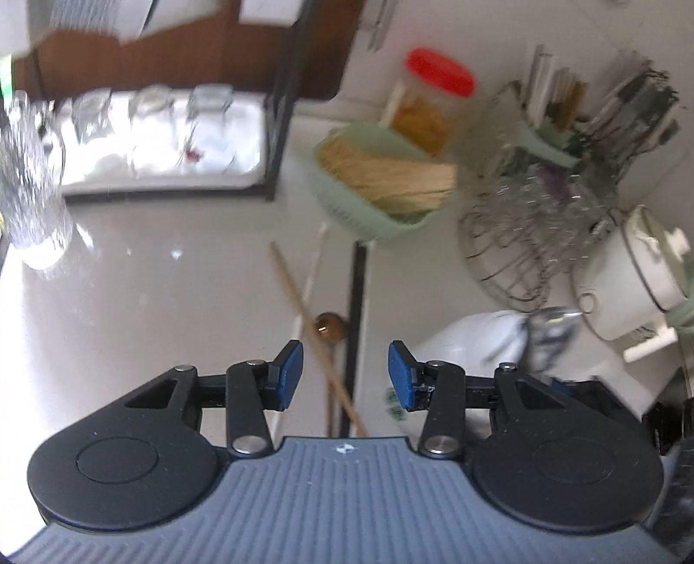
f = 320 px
- closest to lens, the spot at <435, 234> or the spot at <574, 385>: The spot at <574, 385>.
- the spot at <312, 366> or the spot at <404, 161> farther away: The spot at <404, 161>.
- the spot at <473, 393> camera depth: 0.092 metres.
- range to the spot at <424, 478>: 0.049 metres.
- lens-to-spot at <145, 365> distance: 0.222 metres.
